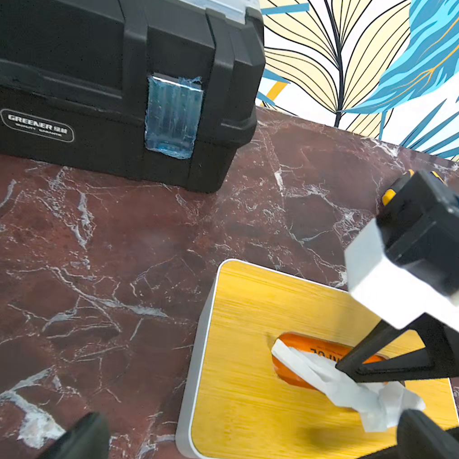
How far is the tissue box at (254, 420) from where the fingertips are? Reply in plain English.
From the fingertips, the distance to the tissue box at (254, 420) comes to 10.7 centimetres.
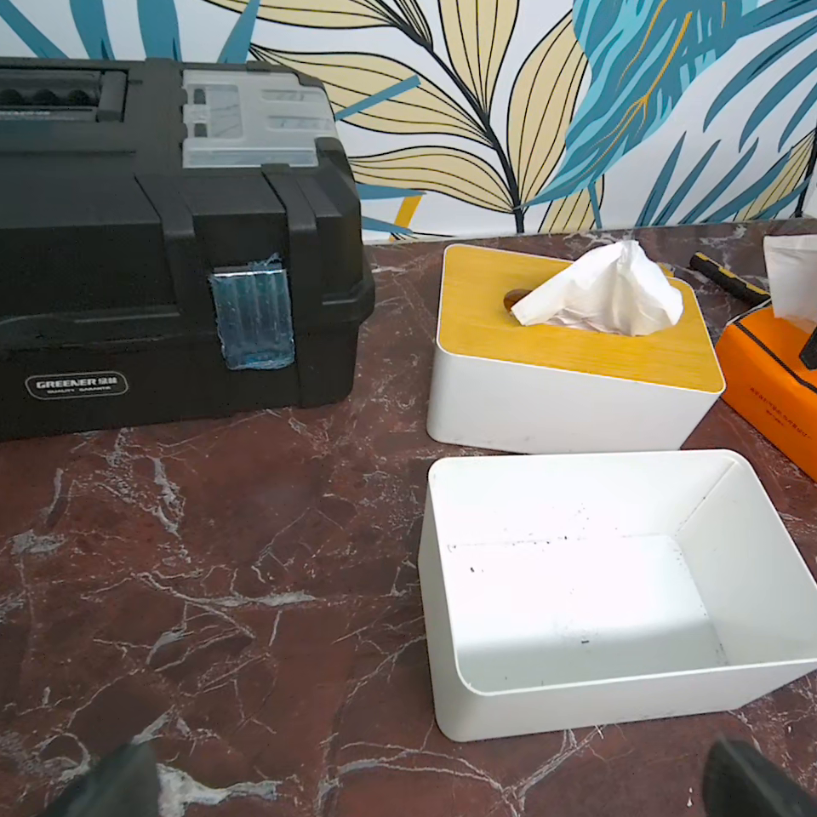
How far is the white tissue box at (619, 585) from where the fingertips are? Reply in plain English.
From the fingertips, the distance to the white tissue box at (619, 585) comes to 34.9 centimetres.
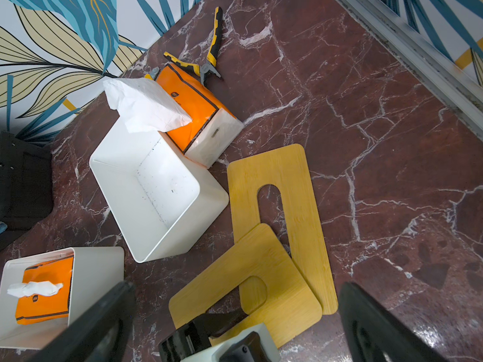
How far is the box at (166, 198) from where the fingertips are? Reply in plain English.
From the fingertips, the distance to the box at (166, 198) comes to 33.8 centimetres.
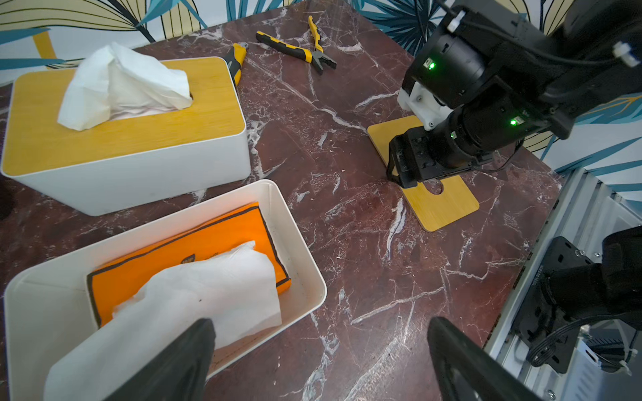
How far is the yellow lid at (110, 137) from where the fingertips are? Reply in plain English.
From the fingertips, the distance to the yellow lid at (110, 137) comes to 27.0 centimetres.
